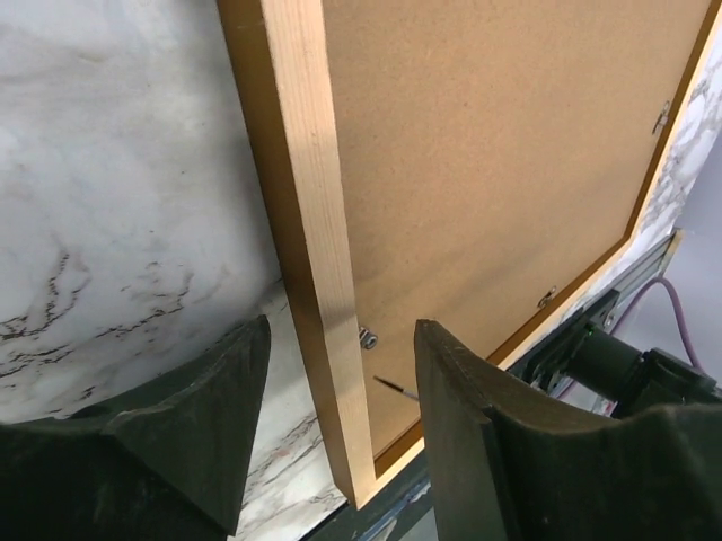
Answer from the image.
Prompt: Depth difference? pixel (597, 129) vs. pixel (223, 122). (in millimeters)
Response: 134mm

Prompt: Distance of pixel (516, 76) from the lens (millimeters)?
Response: 172mm

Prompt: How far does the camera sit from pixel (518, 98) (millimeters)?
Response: 181mm

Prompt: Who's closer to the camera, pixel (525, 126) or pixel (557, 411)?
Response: pixel (557, 411)

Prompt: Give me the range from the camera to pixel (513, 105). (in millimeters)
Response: 180mm

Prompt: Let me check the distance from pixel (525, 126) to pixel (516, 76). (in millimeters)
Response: 28mm

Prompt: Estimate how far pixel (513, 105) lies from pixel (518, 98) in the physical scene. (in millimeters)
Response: 4mm

